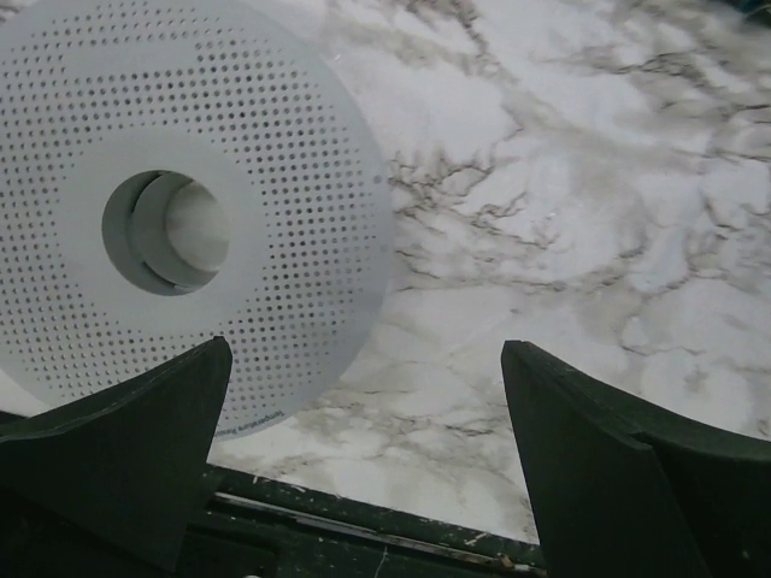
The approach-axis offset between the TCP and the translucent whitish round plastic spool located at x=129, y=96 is 103 mm.
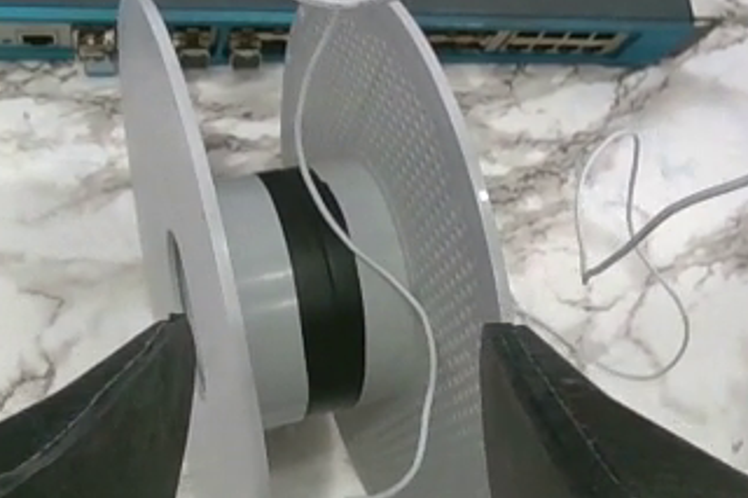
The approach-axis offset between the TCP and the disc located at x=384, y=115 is 112 mm.
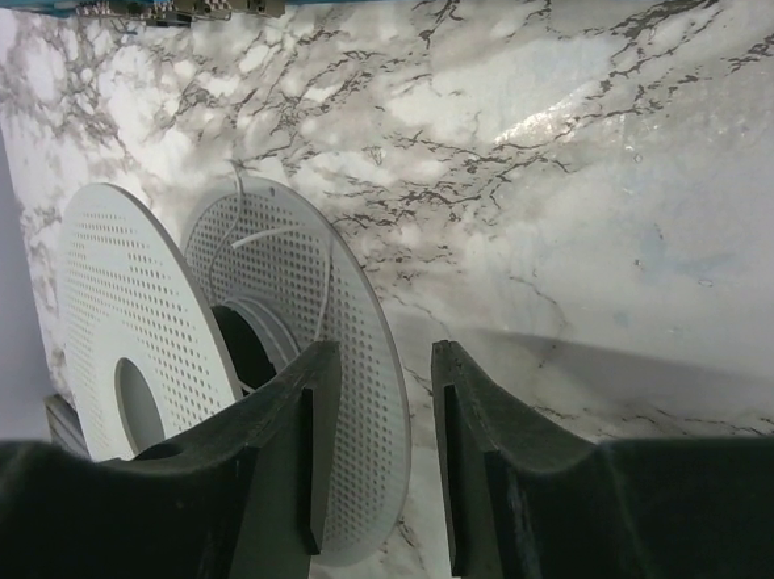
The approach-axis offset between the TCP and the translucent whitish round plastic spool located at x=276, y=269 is 81 mm.
